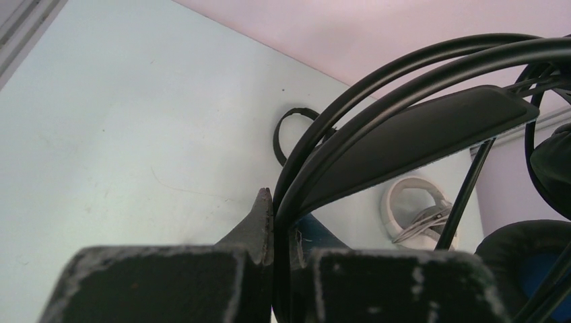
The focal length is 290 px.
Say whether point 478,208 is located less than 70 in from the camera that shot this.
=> Yes
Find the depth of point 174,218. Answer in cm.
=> 47.1 cm
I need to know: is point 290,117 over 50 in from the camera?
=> No
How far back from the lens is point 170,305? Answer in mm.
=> 30 mm
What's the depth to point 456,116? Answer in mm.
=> 90 mm
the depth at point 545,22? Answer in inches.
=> 22.1 in
